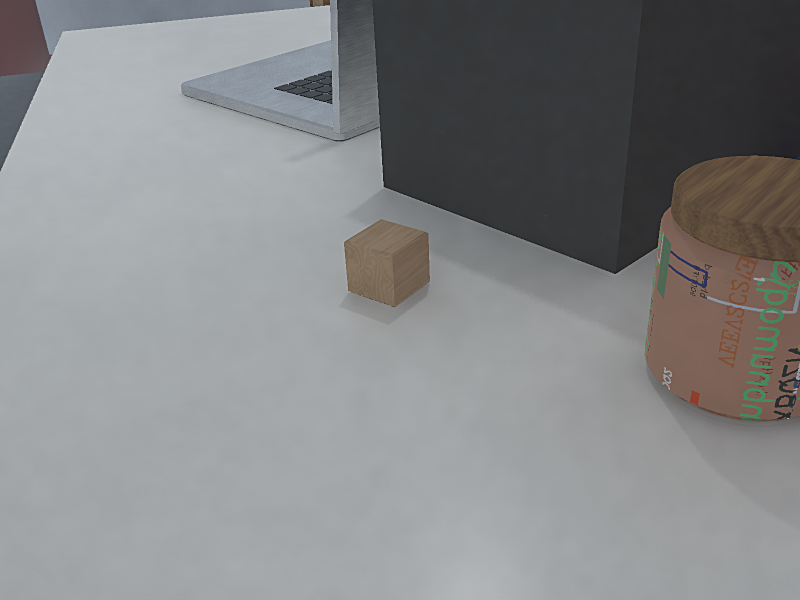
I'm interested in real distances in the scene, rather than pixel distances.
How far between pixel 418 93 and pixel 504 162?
80 mm

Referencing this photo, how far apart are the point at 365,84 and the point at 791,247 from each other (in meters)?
0.441

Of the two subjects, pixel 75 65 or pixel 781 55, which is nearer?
pixel 781 55

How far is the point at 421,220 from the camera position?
1.840 feet

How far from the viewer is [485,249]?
20.48 inches

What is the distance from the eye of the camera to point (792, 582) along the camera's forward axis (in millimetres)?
292

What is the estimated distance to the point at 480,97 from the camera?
0.508 metres

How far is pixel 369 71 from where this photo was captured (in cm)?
68.8

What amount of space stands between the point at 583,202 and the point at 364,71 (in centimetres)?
27.7

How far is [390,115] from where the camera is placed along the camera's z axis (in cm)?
57.5

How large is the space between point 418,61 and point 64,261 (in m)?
0.262

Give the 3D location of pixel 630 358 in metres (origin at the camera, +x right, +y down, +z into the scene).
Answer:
(0.115, 0.029, 0.413)

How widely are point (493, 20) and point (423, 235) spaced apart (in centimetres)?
13.2

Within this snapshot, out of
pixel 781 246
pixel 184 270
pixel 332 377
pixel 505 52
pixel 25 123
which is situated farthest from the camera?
pixel 25 123

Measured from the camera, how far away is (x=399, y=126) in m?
0.573

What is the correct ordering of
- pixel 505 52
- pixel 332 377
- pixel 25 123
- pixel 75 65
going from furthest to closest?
pixel 75 65 > pixel 25 123 > pixel 505 52 > pixel 332 377

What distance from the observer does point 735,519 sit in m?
0.319

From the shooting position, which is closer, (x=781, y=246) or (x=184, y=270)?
(x=781, y=246)

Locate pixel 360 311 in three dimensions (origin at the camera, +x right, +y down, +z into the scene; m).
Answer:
(-0.022, 0.006, 0.463)

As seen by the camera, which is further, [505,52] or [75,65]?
[75,65]

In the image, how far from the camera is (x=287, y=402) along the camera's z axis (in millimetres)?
395

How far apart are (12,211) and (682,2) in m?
0.474

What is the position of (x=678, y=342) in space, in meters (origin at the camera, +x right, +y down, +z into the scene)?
(0.123, 0.019, 0.365)
